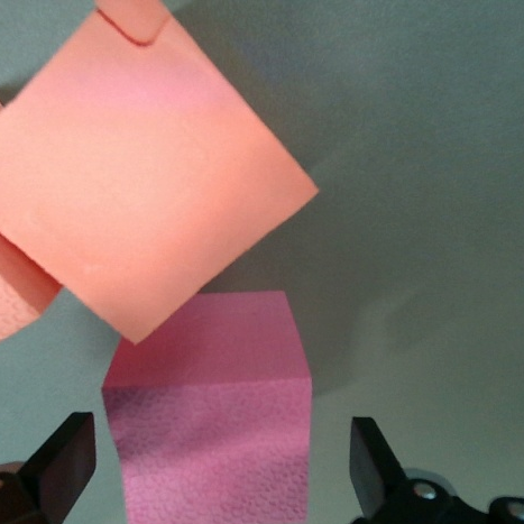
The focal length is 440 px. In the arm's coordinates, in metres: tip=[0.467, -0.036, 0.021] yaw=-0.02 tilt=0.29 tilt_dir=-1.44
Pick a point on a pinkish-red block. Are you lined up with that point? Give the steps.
Pinkish-red block: at (208, 398)
Where the gripper would land: (223, 438)
Gap right in the picture ~ -0.002 m
Gap up in the picture ~ 0.040 m
Picture right, in the arm's axes = (cos(yaw), sin(yaw)) = (cos(-0.02), sin(-0.02)) = (1.000, -0.020)
Picture up, in the arm's axes = (-sin(yaw), cos(yaw)) = (0.020, 1.000)
Move = gap right * picture right + gap up * picture up = -0.002 * (1.000, -0.020) + 0.040 * (0.020, 1.000) = (-0.001, 0.040) m
Target = tip + move = (0.467, -0.036) + (-0.001, 0.040) = (0.466, 0.004) m
Distance to move = sqrt((-0.001)**2 + 0.040**2) = 0.040 m
Lined up (within 0.02 m)? 0.040 >= 0.02, so no
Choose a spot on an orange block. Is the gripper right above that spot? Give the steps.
Orange block: at (128, 171)
Where the gripper would land: (223, 438)
Gap right in the picture ~ -0.016 m
Gap up in the picture ~ 0.105 m
Picture right, in the arm's axes = (cos(yaw), sin(yaw)) = (cos(-0.02), sin(-0.02)) = (1.000, -0.020)
Picture up, in the arm's axes = (-sin(yaw), cos(yaw)) = (0.020, 1.000)
Move = gap right * picture right + gap up * picture up = -0.016 * (1.000, -0.020) + 0.105 * (0.020, 1.000) = (-0.014, 0.105) m
Target = tip + move = (0.467, -0.036) + (-0.014, 0.105) = (0.453, 0.069) m
Distance to move = sqrt((-0.014)**2 + 0.105**2) = 0.106 m
Lined up (within 0.02 m)? 0.106 >= 0.02, so no
